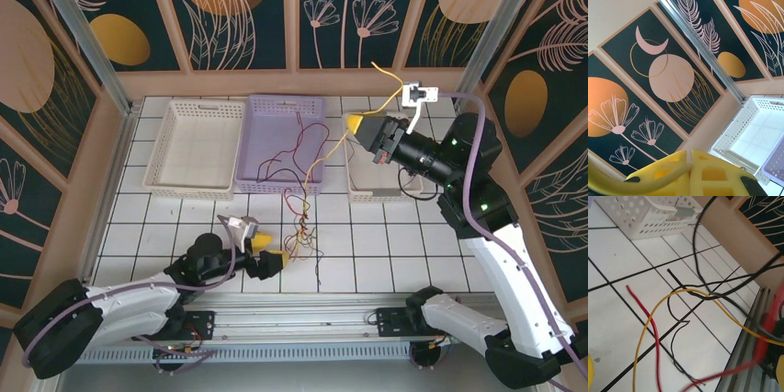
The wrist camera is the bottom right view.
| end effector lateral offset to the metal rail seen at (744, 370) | Right by 10.1 cm |
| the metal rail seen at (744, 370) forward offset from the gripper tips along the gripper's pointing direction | 15.2 cm |
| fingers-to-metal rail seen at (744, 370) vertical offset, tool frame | Down by 17.6 cm |
